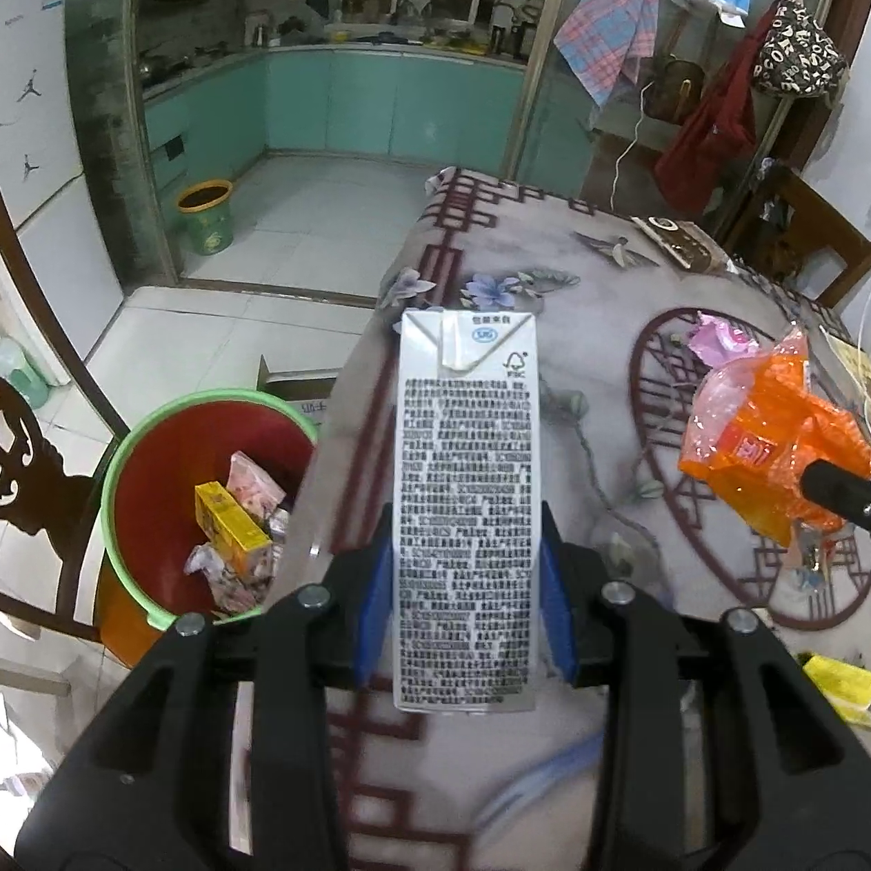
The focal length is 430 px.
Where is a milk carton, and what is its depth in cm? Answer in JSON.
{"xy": [463, 512], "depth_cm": 10.1}
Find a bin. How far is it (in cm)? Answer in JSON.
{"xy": [125, 451], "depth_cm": 31.5}
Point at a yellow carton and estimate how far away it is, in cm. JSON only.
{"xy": [229, 526], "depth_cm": 40.3}
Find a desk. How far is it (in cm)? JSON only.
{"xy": [608, 361], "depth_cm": 39.9}
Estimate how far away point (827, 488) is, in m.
0.128
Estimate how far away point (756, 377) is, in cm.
18.1
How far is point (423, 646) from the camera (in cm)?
9.3
